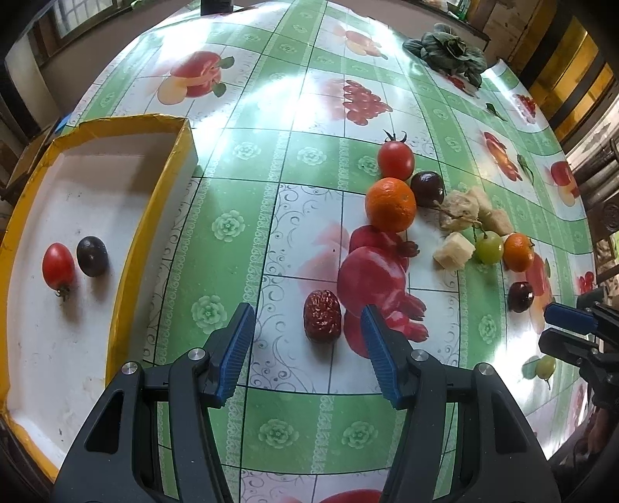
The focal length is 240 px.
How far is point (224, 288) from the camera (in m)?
0.137
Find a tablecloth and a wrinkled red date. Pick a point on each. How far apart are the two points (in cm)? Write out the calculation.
Tablecloth: at (248, 186), depth ≈ 16.4 cm
Wrinkled red date: at (322, 315), depth ≈ 12.2 cm
Gap in the image plane ≈ 9.5 cm
Depth gap = 16.4 - 12.2 = 4.2 cm
Total distance = √(gap in the image plane² + depth gap²) = √(9.5² + 4.2²) = 10.4 cm
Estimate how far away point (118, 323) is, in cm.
8.2
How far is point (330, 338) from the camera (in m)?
0.122
